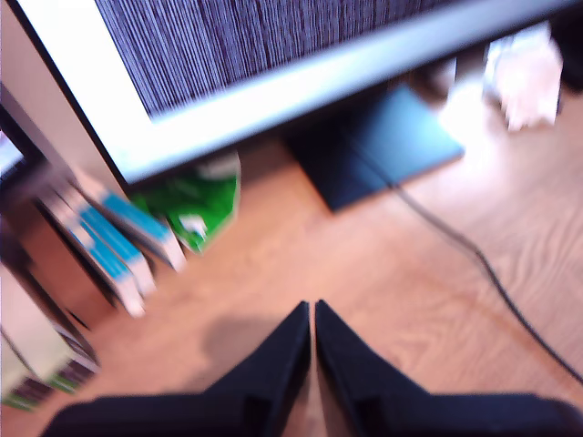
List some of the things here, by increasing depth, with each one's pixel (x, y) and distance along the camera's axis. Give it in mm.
1. computer monitor: [159, 88]; 310 mm
2. computer monitor: [22, 164]; 351 mm
3. green plastic bag: [197, 207]; 474 mm
4. white crumpled tissue: [523, 72]; 515 mm

